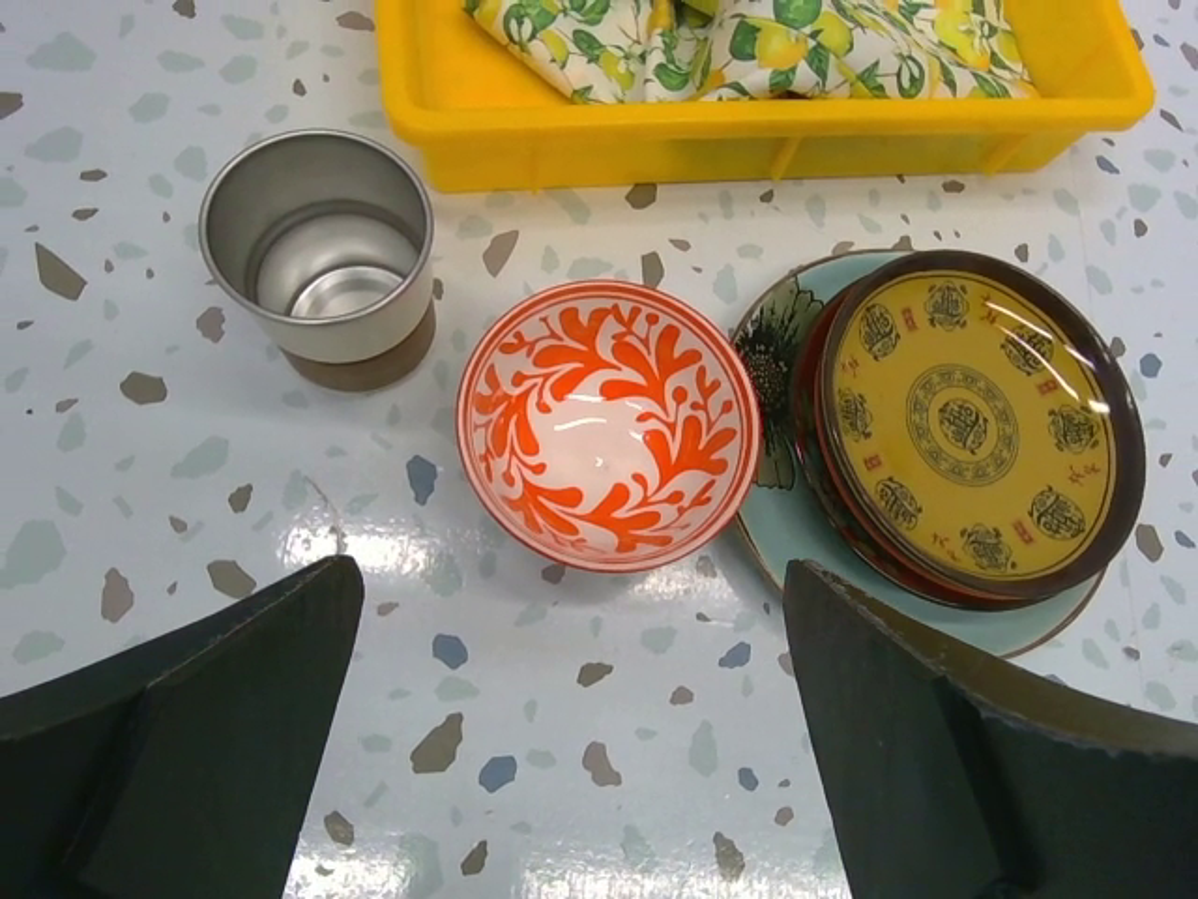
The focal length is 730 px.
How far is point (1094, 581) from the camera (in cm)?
32.0
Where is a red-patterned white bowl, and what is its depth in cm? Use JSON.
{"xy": [609, 422], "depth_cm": 31.7}
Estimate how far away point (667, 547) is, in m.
0.268
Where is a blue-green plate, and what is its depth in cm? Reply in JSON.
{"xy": [783, 523], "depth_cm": 31.7}
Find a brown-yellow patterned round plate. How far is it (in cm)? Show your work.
Position in the image: (983, 429)
Edge pixels: (877, 273), (1088, 577)
Span in pixels = √((1088 − 877)² + (577 − 273)²) = 370 px
Real span ≈ 15.0 cm
Depth = focal length × real span / span in pixels = 730 × 15.0 / 370 = 29.6 cm
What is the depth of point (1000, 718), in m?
0.071
